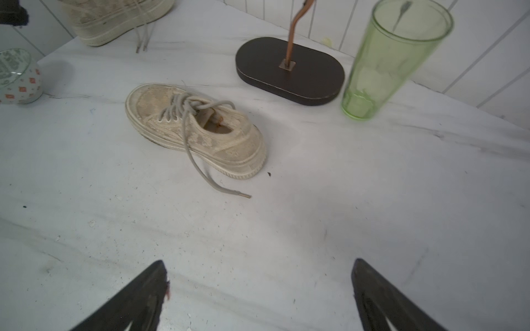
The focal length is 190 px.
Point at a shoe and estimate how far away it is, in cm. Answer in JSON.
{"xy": [219, 136], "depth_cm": 23.5}
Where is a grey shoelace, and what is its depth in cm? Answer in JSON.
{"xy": [183, 106], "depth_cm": 25.4}
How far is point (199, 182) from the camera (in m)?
0.290
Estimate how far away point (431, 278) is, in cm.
22.8
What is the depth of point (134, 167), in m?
0.305
